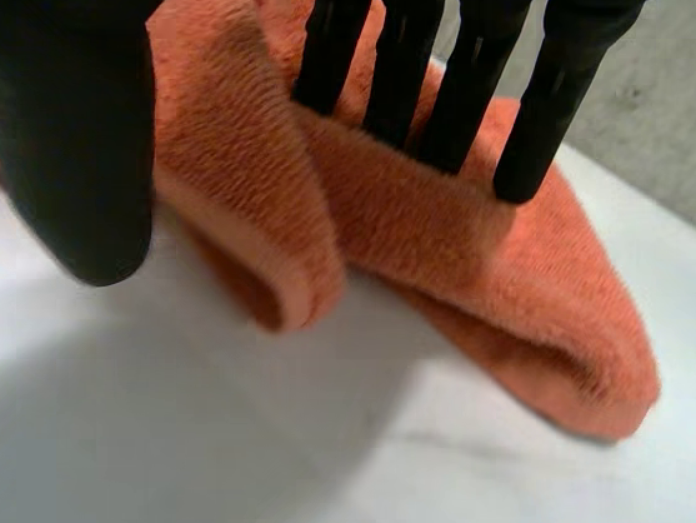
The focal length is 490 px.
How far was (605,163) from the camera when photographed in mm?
563

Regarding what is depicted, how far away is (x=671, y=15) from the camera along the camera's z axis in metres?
0.485

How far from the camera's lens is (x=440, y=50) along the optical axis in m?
0.606

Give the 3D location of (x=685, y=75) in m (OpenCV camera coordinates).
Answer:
(0.338, -0.186, 0.498)

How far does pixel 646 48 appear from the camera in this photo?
0.505m

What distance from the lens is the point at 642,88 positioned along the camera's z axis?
0.520m

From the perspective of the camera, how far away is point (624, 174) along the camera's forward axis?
0.558 metres

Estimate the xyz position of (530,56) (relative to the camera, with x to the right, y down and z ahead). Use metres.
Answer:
(0.206, -0.231, 0.558)

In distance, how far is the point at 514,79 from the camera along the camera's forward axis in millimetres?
575

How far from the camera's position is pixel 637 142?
540 millimetres

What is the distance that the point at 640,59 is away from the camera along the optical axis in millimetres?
511
